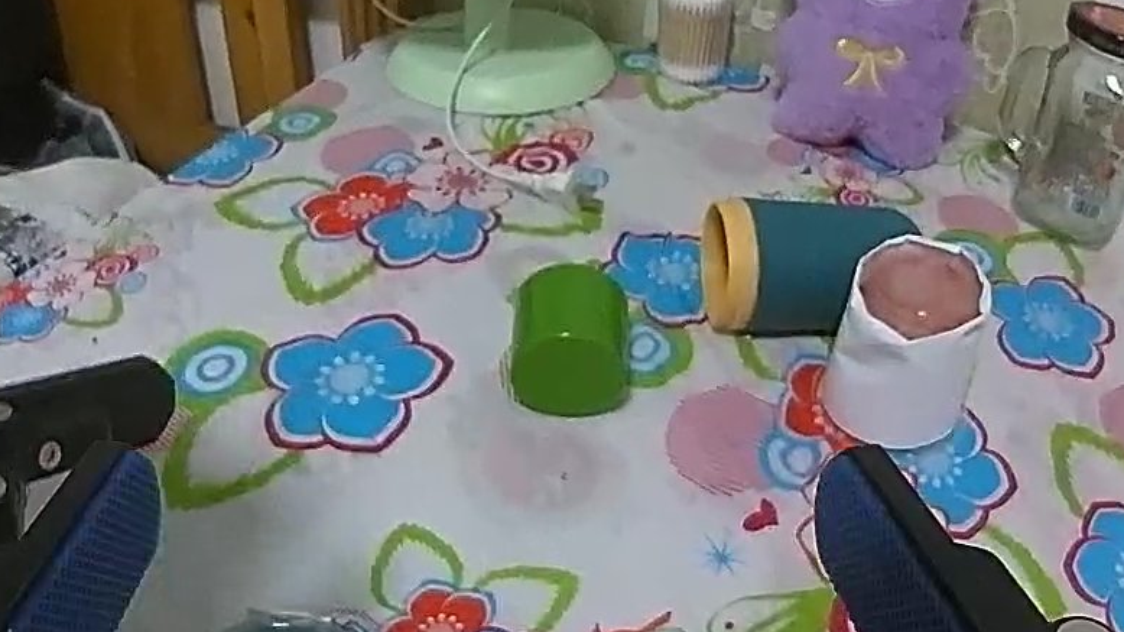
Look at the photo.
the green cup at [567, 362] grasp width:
4.8 centimeters
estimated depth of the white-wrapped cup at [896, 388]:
34.0 centimeters
